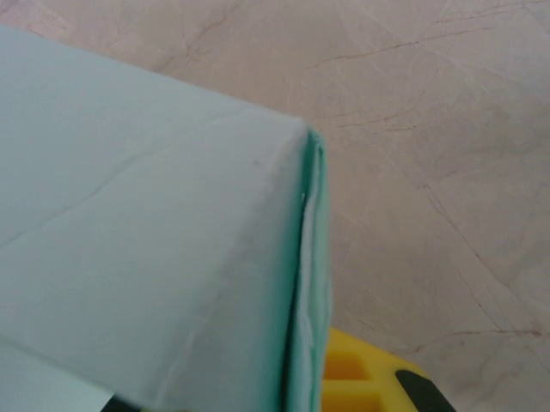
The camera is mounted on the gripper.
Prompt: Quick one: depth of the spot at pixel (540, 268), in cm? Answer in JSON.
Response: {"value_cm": 10.9}

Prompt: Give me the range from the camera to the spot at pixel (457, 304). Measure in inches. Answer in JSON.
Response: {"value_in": 4.5}

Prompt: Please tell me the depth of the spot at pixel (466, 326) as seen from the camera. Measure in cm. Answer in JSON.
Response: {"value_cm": 11.3}

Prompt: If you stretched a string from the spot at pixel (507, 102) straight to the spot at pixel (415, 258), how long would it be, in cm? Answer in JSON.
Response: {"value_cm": 6.5}

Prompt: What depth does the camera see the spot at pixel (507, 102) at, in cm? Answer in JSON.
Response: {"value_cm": 12.1}

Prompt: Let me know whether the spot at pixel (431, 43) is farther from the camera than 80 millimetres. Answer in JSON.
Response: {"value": true}

